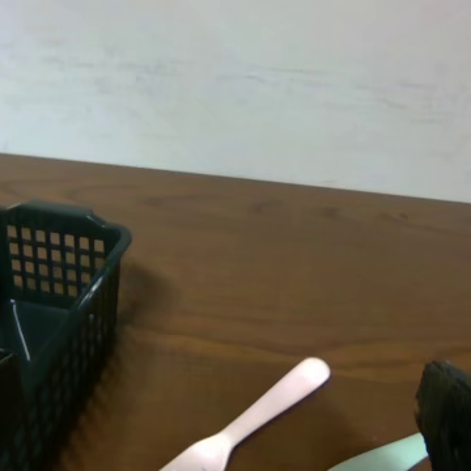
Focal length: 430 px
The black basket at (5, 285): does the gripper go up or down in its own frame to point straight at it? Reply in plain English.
To aim directly at the black basket at (5, 285), the end effector must shift, in its own frame, down.

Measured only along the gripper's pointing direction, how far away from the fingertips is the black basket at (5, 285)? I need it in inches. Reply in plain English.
Along the gripper's pointing direction, the black basket at (5, 285) lies ahead of the fingertips by 8.8 inches.

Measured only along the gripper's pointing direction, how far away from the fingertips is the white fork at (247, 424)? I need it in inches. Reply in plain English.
Along the gripper's pointing direction, the white fork at (247, 424) lies ahead of the fingertips by 5.0 inches.

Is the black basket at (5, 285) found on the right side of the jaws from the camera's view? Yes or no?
no

